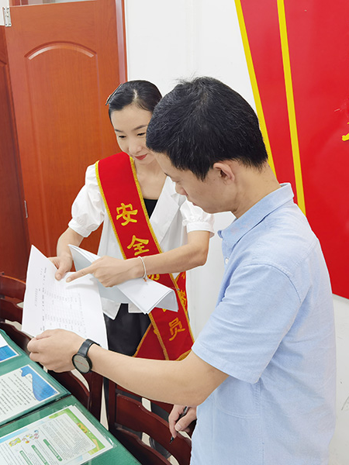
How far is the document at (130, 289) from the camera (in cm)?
117.0
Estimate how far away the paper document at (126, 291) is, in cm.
117.0
